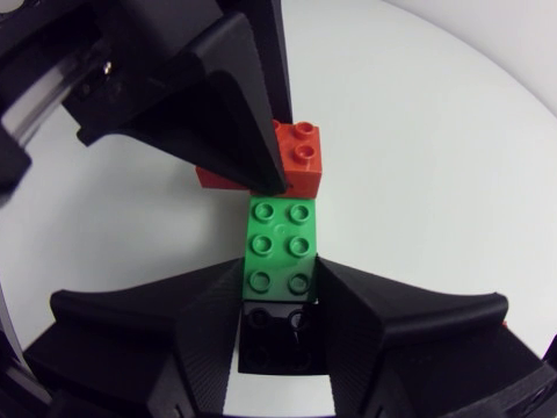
Query: Say which is nearer to the lens: the surface at 332,35 or the surface at 195,195.
Result: surface at 195,195
Query: Which is farther out, the surface at 98,273 or the surface at 368,178?
Result: surface at 368,178
Query: Judge whether the surface at 71,273 lies more than 38 centimetres away from the camera. (yes/no)
Result: no
